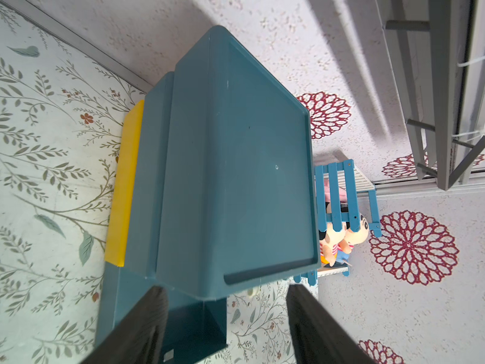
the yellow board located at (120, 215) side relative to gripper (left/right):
Left
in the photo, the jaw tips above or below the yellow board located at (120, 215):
Below
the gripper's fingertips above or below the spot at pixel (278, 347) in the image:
Above
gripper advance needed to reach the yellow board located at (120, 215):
6 inches
